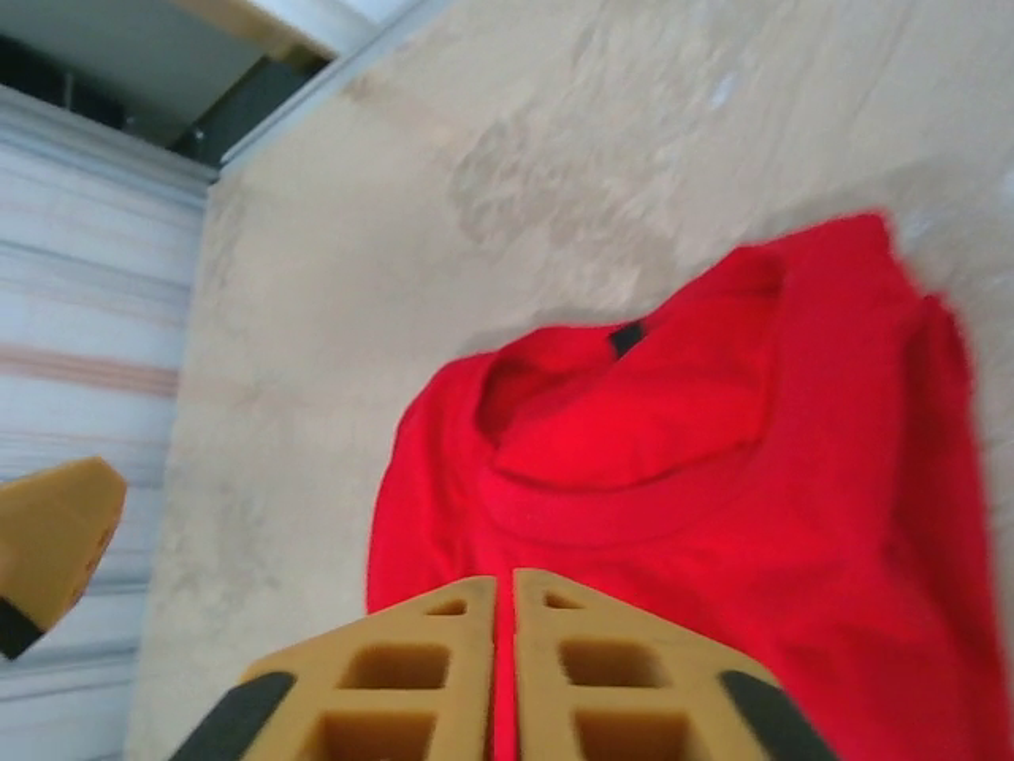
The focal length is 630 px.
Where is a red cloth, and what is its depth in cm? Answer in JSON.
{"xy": [758, 476], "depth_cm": 17.5}
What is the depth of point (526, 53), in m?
0.357
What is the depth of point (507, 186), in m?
0.348
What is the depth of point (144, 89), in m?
3.061
